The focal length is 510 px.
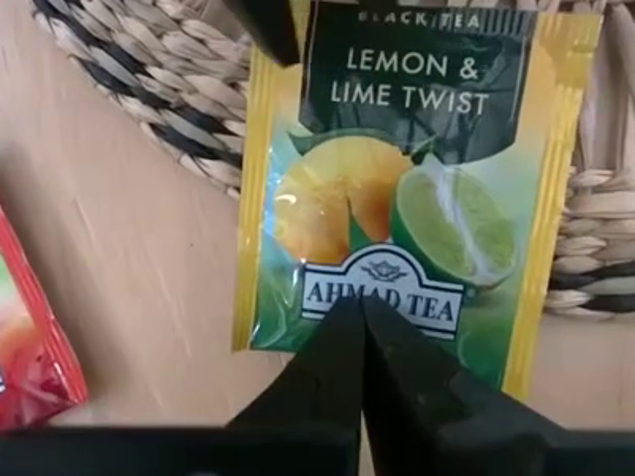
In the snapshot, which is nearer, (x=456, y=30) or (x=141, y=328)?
(x=456, y=30)

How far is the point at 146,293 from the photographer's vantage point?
0.390 ft

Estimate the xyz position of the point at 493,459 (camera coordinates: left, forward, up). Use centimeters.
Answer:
(-1.4, 4.2, -1.8)

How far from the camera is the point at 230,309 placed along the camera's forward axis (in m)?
0.115

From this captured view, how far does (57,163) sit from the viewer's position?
12.3 cm

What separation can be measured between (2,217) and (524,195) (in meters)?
0.114

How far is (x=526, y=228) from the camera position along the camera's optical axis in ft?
0.331

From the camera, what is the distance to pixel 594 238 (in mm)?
103

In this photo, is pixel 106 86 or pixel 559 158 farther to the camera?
pixel 106 86

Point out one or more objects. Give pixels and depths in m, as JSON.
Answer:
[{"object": "brand label", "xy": [358, 285], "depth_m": 0.107}]

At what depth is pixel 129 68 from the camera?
0.119 m

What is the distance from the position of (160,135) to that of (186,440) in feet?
0.309

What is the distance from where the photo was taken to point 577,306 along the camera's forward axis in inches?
4.11

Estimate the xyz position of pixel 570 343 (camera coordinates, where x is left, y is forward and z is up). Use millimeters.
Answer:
(-52, 105, -22)

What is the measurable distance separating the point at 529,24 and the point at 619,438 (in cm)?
8.2

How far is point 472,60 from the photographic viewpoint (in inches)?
3.86

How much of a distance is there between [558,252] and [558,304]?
0.036 feet

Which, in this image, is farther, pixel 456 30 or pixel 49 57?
pixel 49 57
